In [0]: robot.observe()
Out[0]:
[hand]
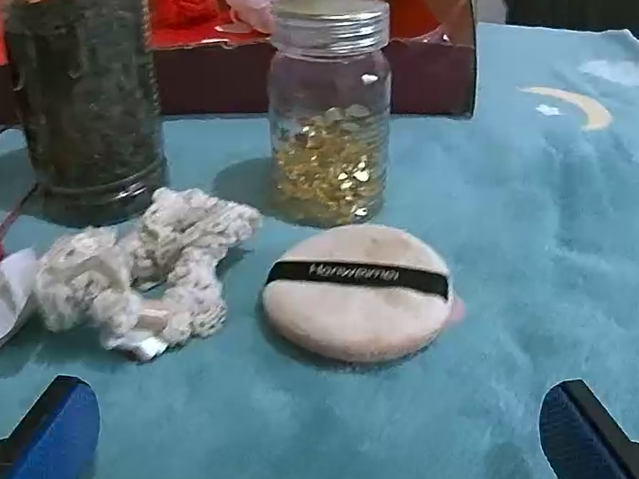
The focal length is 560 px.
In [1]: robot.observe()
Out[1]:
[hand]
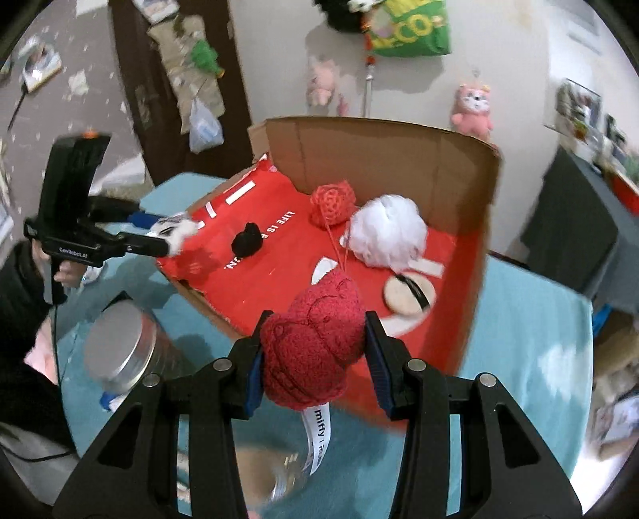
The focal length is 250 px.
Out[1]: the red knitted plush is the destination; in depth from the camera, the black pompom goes closer
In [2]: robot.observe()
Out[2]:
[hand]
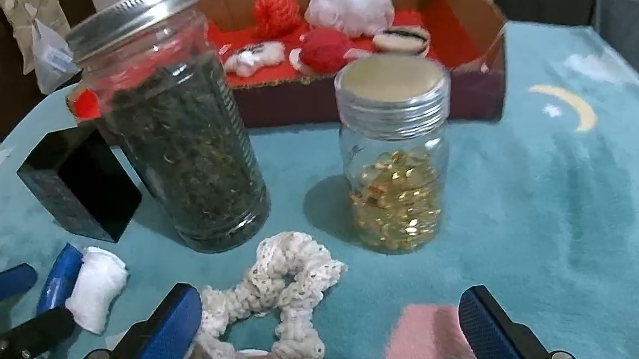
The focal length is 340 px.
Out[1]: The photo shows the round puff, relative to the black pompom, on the right.
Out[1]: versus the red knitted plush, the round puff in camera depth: farther
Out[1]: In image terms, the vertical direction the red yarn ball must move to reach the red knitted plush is down.
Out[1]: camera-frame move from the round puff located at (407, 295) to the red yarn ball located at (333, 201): 0.069 metres to the left, 0.106 metres up and 0.071 metres forward
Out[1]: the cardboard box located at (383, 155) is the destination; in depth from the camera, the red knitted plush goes farther
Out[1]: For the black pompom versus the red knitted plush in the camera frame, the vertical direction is up.
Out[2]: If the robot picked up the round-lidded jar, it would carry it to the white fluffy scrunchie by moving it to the left in the frame.
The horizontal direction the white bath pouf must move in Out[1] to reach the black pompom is left.
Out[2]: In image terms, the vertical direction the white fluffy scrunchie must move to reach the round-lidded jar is up.
